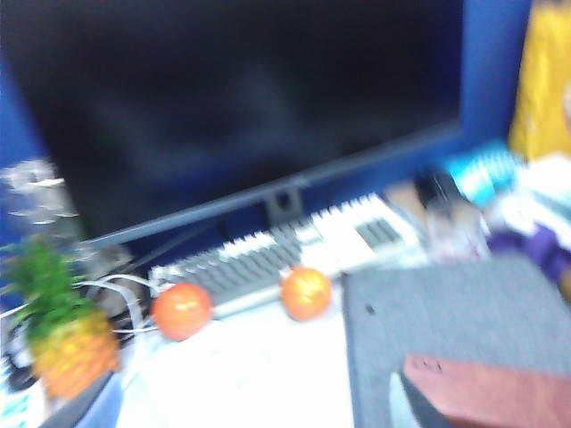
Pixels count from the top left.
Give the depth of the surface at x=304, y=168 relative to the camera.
Approximately 60.5cm.

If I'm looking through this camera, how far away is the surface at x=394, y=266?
Approximately 65.1cm.

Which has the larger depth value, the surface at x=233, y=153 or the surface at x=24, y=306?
The surface at x=233, y=153.

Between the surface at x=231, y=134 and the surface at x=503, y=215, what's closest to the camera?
The surface at x=231, y=134.

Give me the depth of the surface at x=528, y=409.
Approximately 36.8cm.

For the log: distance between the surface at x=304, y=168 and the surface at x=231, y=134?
Approximately 12.5cm.

